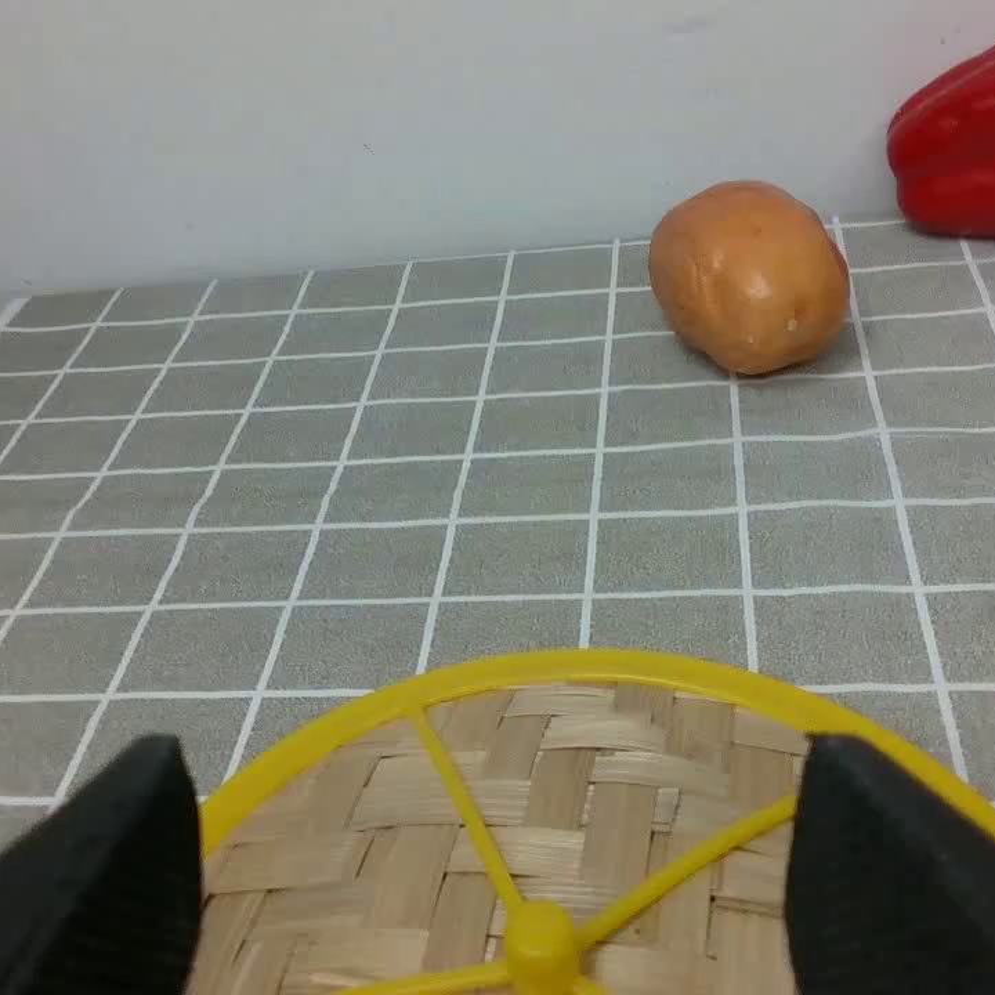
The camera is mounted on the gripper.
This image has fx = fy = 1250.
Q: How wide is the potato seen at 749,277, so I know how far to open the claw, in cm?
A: 6.7 centimetres
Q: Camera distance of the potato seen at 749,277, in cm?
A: 44.5 centimetres
